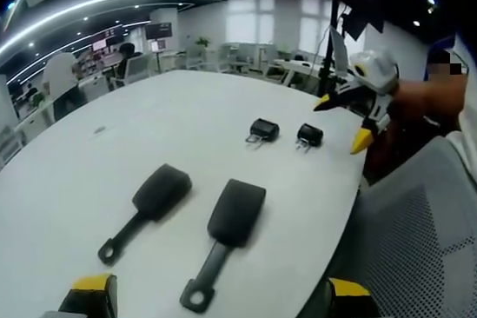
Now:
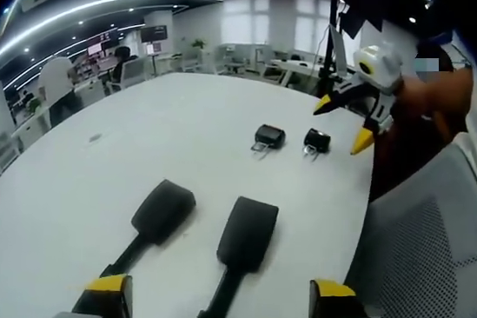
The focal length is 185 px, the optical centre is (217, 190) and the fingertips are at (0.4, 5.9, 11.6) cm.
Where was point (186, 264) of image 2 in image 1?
[179, 238]
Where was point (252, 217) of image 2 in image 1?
[241, 198]
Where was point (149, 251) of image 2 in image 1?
[147, 227]
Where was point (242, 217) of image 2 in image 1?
[232, 197]
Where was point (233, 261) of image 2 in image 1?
[221, 236]
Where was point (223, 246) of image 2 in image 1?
[213, 222]
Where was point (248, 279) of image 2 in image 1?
[236, 253]
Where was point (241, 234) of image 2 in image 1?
[230, 212]
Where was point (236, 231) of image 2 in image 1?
[226, 210]
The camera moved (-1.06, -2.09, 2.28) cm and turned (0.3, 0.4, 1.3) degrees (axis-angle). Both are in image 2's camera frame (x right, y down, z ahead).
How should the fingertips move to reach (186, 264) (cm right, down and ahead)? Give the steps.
Match in image 1: (179, 238)
Lens distortion: too large to triangulate
Estimated depth ≈ 18.2 cm
Right of the camera ≈ -3.3 cm
Down from the camera ≈ 7.8 cm
Offset = (right, down, depth) - fingertips = (-3.3, 7.8, 18.2) - (0.4, 5.9, 11.6) = (-3.7, 1.9, 6.6) cm
Between the fingers? no
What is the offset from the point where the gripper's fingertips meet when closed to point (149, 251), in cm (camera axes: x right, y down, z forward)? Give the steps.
Match in image 1: (147, 227)
Lens distortion: too large to triangulate
Estimated depth ≈ 19.1 cm
Right of the camera ≈ -7.6 cm
Down from the camera ≈ 6.9 cm
Offset = (right, down, depth) - fingertips = (-7.6, 6.9, 19.1) - (0.4, 5.9, 11.6) = (-8.0, 1.0, 7.5) cm
Between the fingers? no
